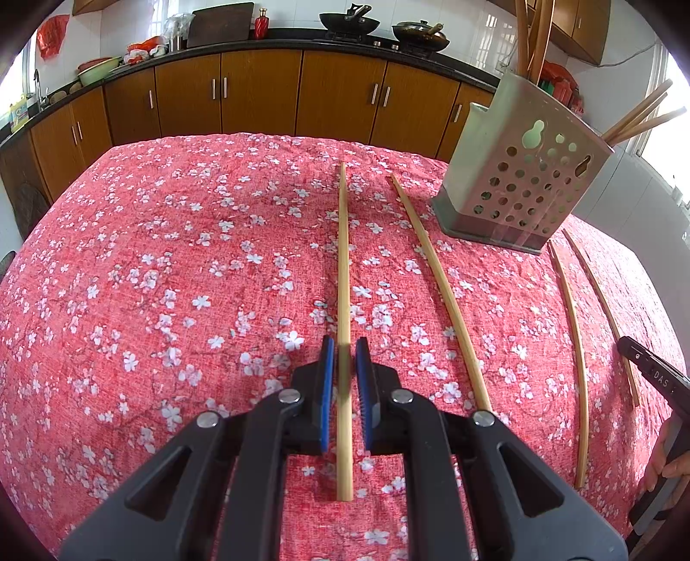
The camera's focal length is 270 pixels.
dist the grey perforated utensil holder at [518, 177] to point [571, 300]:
5 in
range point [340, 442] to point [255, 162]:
10 in
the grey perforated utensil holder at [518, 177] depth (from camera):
6 in
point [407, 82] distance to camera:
37 in
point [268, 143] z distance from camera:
10 in
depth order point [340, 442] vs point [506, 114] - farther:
point [506, 114]
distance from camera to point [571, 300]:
7 in
